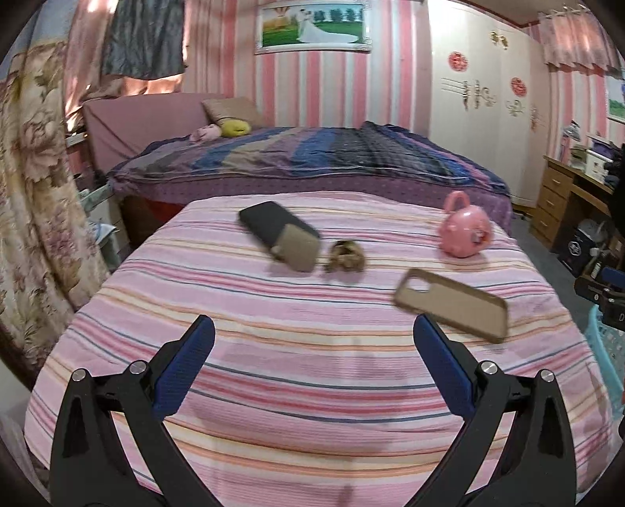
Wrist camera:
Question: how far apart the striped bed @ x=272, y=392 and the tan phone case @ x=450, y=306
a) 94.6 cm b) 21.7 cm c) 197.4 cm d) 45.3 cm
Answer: b)

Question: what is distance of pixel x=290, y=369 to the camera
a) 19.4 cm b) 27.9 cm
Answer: a)

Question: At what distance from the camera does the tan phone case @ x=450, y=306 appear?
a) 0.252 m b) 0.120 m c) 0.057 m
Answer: a)

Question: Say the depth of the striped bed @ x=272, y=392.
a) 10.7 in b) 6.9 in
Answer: b)

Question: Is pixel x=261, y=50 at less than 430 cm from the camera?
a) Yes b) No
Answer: a)

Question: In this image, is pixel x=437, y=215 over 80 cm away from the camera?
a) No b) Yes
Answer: a)

